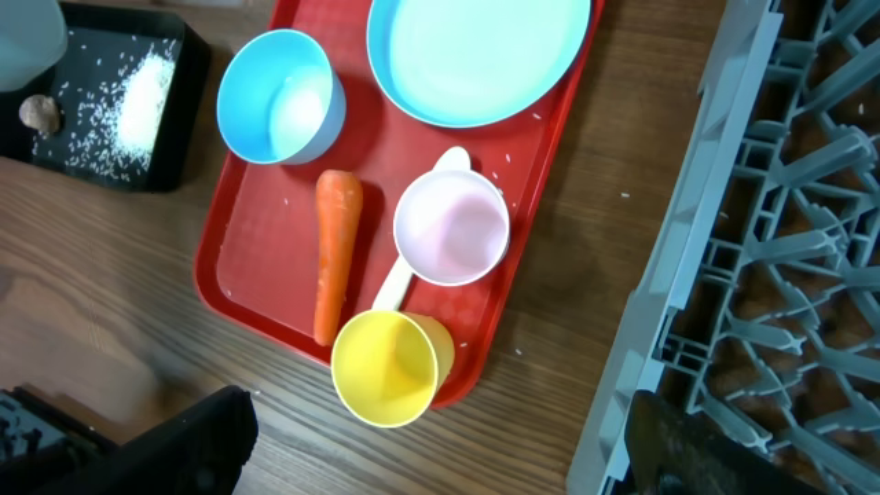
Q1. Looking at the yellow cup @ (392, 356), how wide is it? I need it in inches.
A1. 3.1 inches.

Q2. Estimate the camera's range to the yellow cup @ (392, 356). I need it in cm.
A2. 35.5 centimeters.

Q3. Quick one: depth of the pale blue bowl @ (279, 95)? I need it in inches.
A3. 17.0 inches.

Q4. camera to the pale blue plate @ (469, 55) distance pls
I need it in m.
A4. 0.375 meters.

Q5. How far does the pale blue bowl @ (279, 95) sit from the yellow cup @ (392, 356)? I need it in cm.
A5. 27.2 centimeters.

